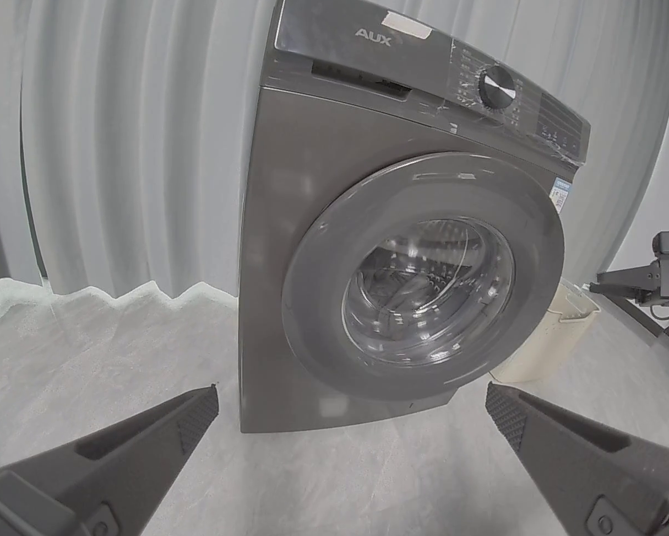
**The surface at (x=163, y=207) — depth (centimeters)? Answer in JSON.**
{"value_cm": 77.2}

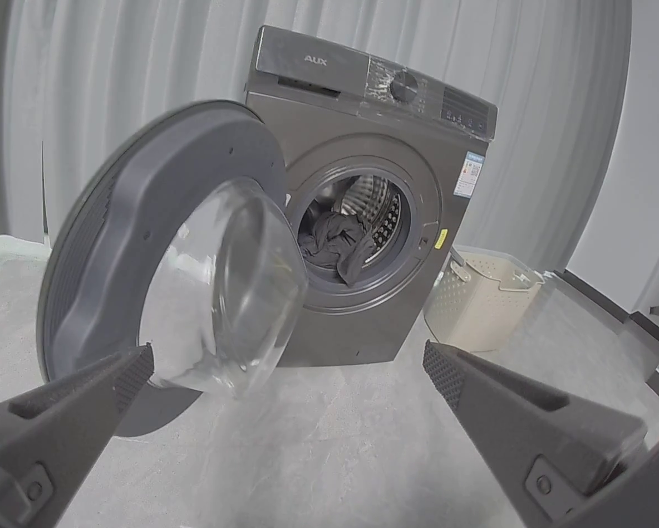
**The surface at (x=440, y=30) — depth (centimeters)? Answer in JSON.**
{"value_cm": 90.7}

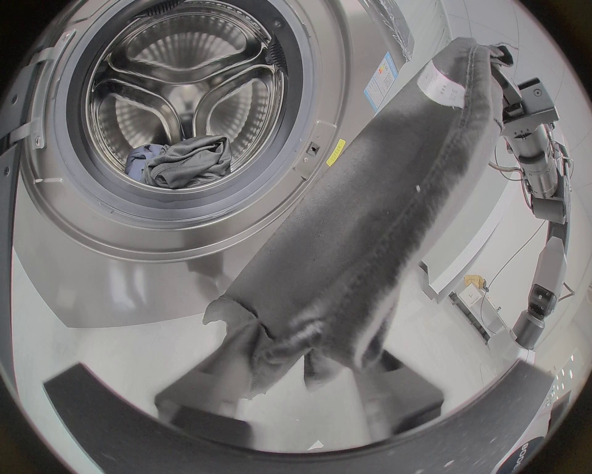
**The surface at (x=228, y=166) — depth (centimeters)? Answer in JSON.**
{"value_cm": 27.1}

